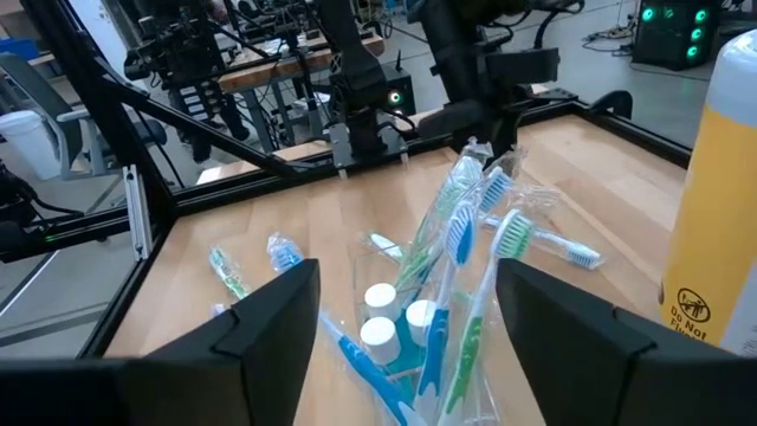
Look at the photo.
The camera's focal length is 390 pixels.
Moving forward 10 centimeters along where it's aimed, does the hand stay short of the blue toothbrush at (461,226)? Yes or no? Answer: No
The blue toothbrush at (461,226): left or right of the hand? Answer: Confirmed: right.
